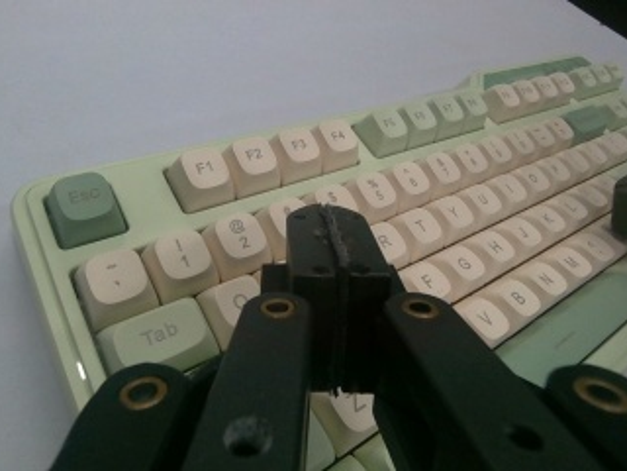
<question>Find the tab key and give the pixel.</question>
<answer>(157,336)</answer>
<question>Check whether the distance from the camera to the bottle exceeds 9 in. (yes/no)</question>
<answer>bottle not visible</answer>
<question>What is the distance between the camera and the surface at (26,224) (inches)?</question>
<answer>4.6 in</answer>
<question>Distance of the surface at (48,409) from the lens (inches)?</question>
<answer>4.5 in</answer>
